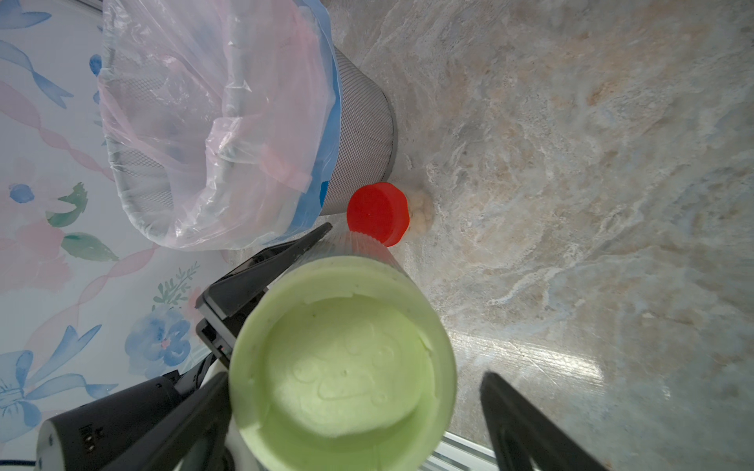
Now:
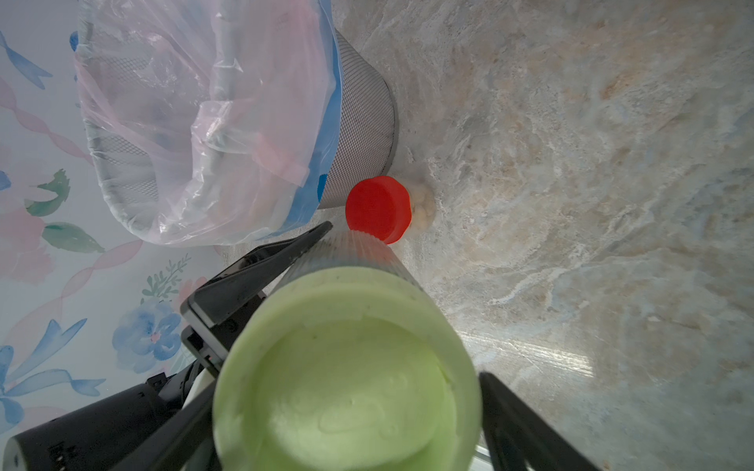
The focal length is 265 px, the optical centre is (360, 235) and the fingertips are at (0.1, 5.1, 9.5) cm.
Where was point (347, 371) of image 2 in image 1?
[342, 340]
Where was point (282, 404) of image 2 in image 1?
[287, 374]
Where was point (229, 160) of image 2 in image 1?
[239, 170]
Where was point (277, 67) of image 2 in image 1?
[281, 85]
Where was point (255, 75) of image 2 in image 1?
[262, 94]
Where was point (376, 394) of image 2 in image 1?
[367, 365]
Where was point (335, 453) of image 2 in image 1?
[333, 418]
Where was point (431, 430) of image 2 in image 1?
[416, 397]
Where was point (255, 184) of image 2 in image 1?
[262, 191]
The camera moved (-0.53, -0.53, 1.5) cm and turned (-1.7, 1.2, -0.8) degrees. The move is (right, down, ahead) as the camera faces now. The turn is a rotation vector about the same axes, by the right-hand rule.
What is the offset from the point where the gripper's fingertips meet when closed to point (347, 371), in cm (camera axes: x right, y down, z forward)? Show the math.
In image 1: (342, 340)
Lens distortion: small
Without the rotation = (342, 340) rotated by (1.7, -1.2, 0.8) degrees = (335, 331)
Shift in y = 331 - 371 = -40 px
Pixels from centre = 331 - 235 = 96 px
Depth = (focal length * move down - pixels from centre * move ahead) / shift = (265 * (-0.53) - 96 * 1.5) / (-40) = (-140.45 - 144) / (-40) = -284.45 / (-40) = 7.1 cm
Right of the camera: about -0.3 cm
Down from the camera: about 3.4 cm
From the fingertips = (right, down, depth) - fingertips = (-0.3, 3.4, 7.1) - (0.1, 5.1, 9.5) = (-0.4, -1.7, -2.4) cm
Would closing now pinch that exact spot? no
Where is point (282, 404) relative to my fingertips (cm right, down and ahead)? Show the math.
In image 1: (287, 374)
Lens distortion: small
Without the rotation = (287, 374) rotated by (1.7, -1.2, 0.8) degrees = (280, 364)
Shift in y = 364 - 404 = -40 px
Pixels from centre = 364 - 235 = 129 px
Depth = (focal length * move down - pixels from centre * move ahead) / shift = (265 * (-0.53) - 129 * 1.5) / (-40) = (-140.45 - 193.5) / (-40) = -333.95 / (-40) = 8.3 cm
Right of the camera: about -2.5 cm
Down from the camera: about 5.0 cm
From the fingertips = (right, down, depth) - fingertips = (-2.5, 5.0, 8.3) - (0.1, 5.1, 9.5) = (-2.6, -0.1, -1.2) cm
Would closing now pinch that exact spot? maybe
